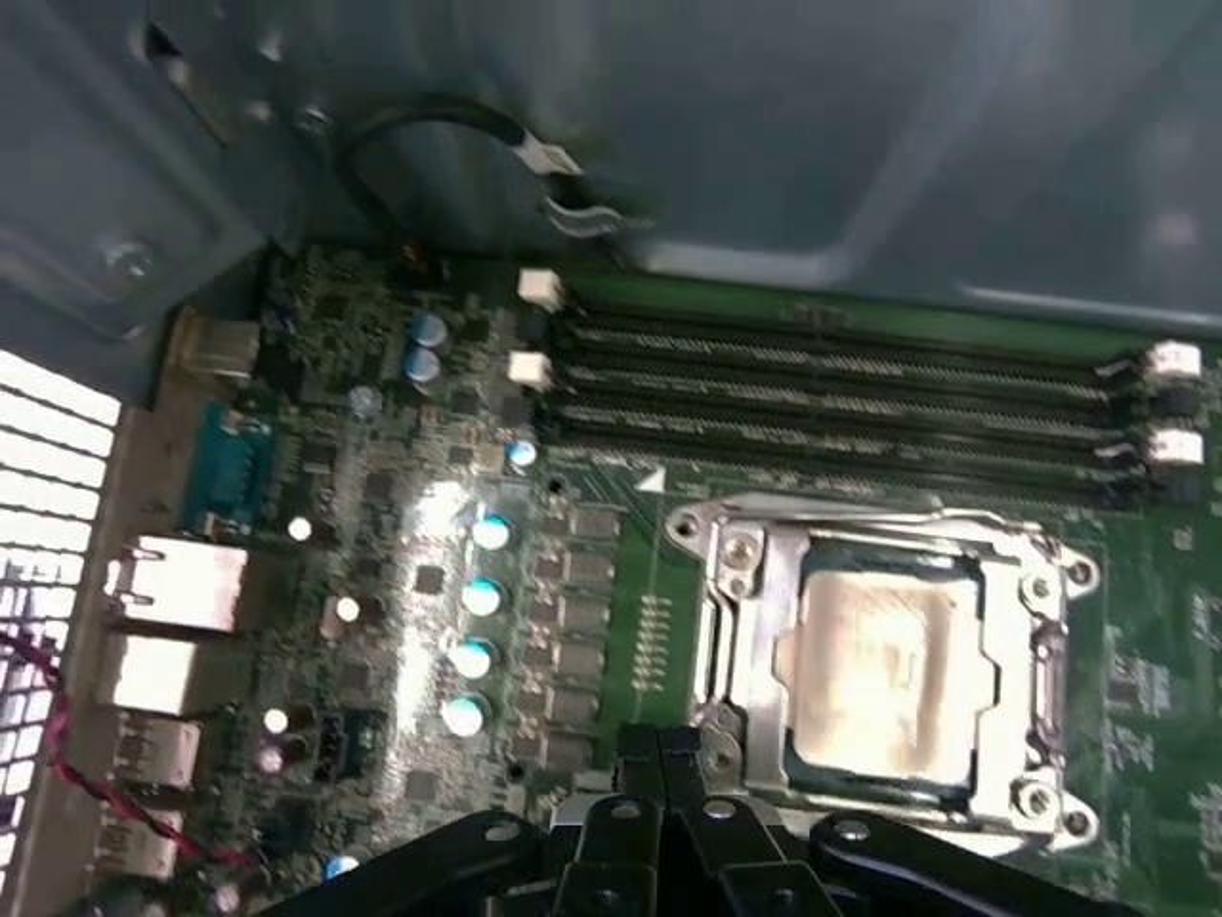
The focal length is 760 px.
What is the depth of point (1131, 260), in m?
0.163
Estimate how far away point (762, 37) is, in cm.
11.8
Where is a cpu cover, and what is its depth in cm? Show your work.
Pixel: (749, 640)
Edges: (696, 656), (1060, 687)
Size in the image = √((1060 − 696)² + (687 − 656)²) = 365 px
Actual size ≈ 8.2 cm
Distance = focal length × actual size / size in the image = 760 × 8.2 / 365 = 17.1 cm
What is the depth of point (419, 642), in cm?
17.7
